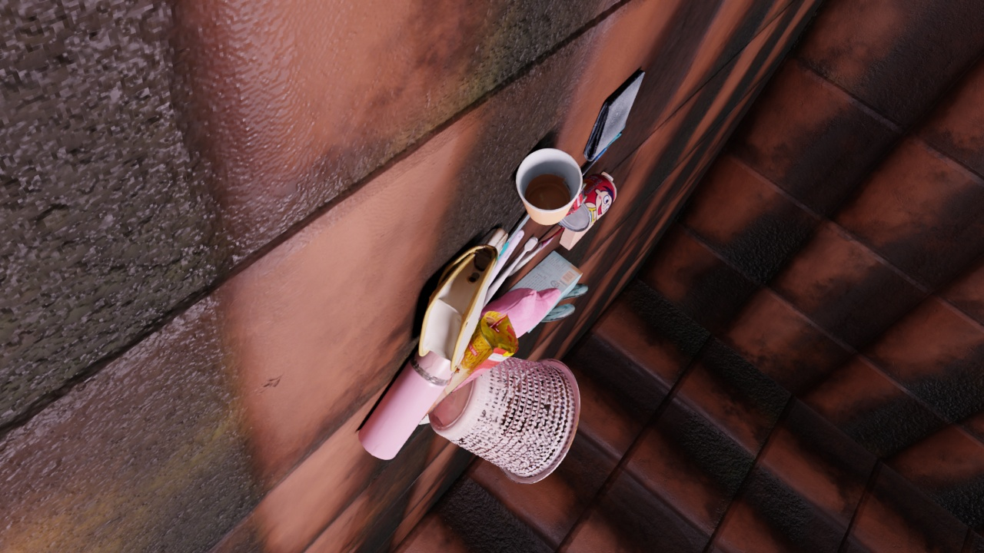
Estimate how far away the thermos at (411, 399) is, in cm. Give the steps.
Edges: (440, 356), (369, 454)
True size parallel to the image plane ≈ 17.7 cm
Apparent size = √((440 − 369)² + (454 − 356)²) = 121 px
Focal length ≈ 710 px
Distance = focal length × true size ÷ apparent size = 710 × 17.7 ÷ 121 = 103.9 cm
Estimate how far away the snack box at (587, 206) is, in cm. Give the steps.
Edges: (608, 174), (561, 246)
True size parallel to the image plane ≈ 16.1 cm
Apparent size = √((608 − 561)² + (246 − 174)²) = 86 px
Distance = focal length × true size ÷ apparent size = 710 × 16.1 ÷ 86 = 132.9 cm
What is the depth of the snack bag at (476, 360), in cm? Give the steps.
Edges: (488, 311), (432, 410)
True size parallel to the image plane ≈ 17.6 cm
Apparent size = √((488 − 432)² + (410 − 311)²) = 114 px
Distance = focal length × true size ÷ apparent size = 710 × 17.6 ÷ 114 = 109.6 cm
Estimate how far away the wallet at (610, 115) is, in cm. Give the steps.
Edges: (632, 74), (593, 162)
True size parallel to the image plane ≈ 14.0 cm
Apparent size = √((632 − 593)² + (162 − 74)²) = 96 px
Distance = focal length × true size ÷ apparent size = 710 × 14.0 ÷ 96 = 103.5 cm
